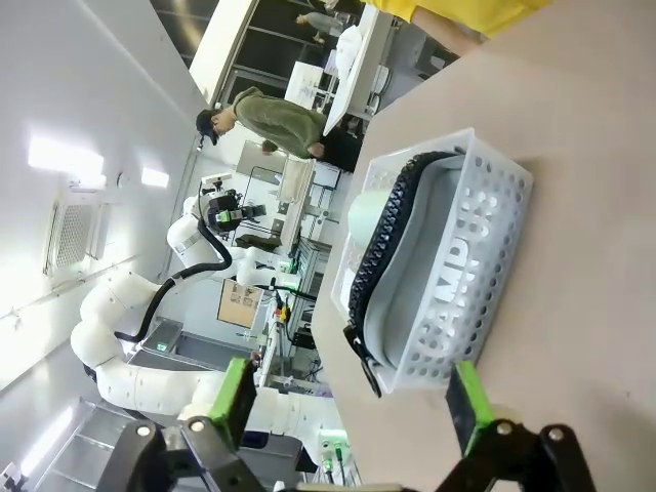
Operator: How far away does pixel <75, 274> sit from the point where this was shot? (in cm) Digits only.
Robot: 362.7
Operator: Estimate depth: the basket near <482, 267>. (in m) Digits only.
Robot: 0.278
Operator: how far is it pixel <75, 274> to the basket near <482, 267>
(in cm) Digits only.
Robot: 446.0
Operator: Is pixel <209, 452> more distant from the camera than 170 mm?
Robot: nope
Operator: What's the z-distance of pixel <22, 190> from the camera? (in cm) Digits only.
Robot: 242.5
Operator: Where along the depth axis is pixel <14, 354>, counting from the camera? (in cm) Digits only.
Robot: 244.2
